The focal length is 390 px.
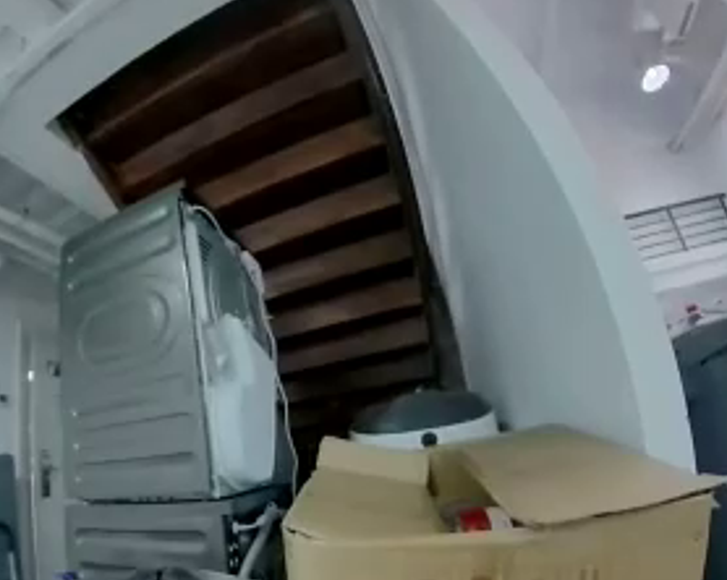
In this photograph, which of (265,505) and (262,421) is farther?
(262,421)

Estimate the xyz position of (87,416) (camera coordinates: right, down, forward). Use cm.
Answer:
(-68.4, 31.7, 80.0)

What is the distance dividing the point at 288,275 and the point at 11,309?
1854 mm

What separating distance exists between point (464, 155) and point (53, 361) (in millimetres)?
2659

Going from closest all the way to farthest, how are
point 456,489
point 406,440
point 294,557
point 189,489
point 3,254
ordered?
point 294,557 → point 189,489 → point 456,489 → point 406,440 → point 3,254

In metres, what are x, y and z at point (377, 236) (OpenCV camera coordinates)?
(0.073, -0.259, 2.054)

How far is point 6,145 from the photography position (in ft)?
3.824

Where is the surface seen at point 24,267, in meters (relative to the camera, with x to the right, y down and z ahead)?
(-2.250, -0.265, 2.061)

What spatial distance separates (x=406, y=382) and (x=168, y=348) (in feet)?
5.886

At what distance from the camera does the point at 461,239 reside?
1.765m

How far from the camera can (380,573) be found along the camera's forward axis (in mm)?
418

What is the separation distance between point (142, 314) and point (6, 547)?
5.818ft

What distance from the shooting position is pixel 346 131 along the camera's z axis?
5.723 ft

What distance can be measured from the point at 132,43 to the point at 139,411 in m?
1.257

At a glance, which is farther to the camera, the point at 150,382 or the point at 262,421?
the point at 262,421

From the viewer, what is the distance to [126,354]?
852 mm

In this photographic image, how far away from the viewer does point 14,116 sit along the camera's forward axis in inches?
43.19

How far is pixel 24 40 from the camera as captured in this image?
1.045 metres

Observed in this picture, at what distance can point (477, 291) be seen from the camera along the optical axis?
1.739 meters

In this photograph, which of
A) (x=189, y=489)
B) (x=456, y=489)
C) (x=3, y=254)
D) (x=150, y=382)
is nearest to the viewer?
(x=189, y=489)

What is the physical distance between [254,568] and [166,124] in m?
1.683

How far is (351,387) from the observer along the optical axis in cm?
245.0

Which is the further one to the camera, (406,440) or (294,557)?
(406,440)
